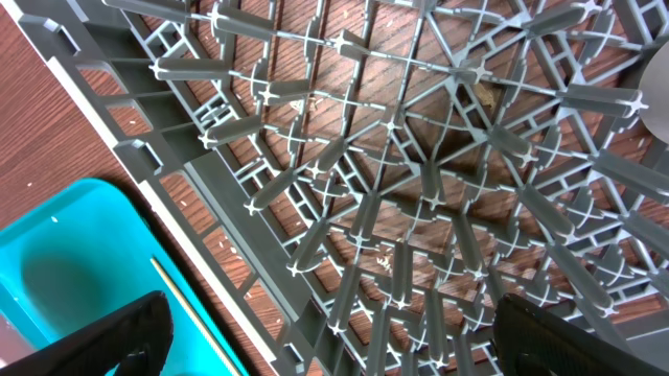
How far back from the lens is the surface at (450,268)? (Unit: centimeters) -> around 28.6 centimeters
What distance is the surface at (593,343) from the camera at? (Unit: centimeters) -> around 6.5 centimeters
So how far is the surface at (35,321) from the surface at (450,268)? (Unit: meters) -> around 0.553 meters
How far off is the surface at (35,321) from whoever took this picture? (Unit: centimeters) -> around 46.5 centimeters
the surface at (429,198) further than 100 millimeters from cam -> yes
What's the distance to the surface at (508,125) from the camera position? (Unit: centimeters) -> around 24.7 centimeters
